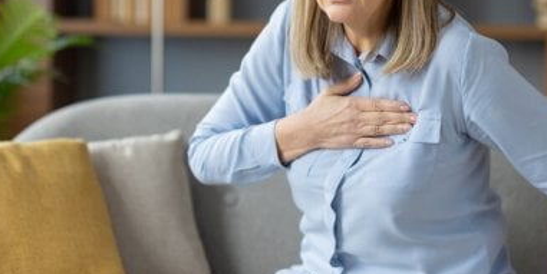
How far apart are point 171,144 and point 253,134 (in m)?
0.57

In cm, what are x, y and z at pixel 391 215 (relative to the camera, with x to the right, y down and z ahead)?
(20, 13, 235)

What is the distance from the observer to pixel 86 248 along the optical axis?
278 centimetres

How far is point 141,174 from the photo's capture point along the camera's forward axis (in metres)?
2.96

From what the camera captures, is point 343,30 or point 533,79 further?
point 533,79

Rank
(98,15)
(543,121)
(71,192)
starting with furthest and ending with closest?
(98,15), (71,192), (543,121)

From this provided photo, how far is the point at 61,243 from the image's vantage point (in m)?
2.76

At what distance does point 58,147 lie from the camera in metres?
2.90

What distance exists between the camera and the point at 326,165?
7.90 ft

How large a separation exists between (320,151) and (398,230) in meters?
0.19

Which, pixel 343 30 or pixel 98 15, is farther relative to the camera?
pixel 98 15

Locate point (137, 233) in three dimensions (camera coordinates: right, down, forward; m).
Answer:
(-0.29, 0.20, 2.93)

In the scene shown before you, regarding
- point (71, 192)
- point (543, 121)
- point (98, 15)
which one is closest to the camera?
point (543, 121)

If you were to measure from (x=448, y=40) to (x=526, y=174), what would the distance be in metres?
0.26

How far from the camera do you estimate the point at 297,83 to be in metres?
2.52

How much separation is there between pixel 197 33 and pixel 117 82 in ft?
1.77

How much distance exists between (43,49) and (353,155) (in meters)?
2.26

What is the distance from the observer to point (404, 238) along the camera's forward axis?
7.74 ft

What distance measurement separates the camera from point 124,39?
6.01m

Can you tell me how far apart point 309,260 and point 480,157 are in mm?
364

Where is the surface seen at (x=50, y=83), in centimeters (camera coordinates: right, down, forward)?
(-89, -21, 560)

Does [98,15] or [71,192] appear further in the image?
[98,15]

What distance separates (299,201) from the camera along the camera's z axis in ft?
8.26
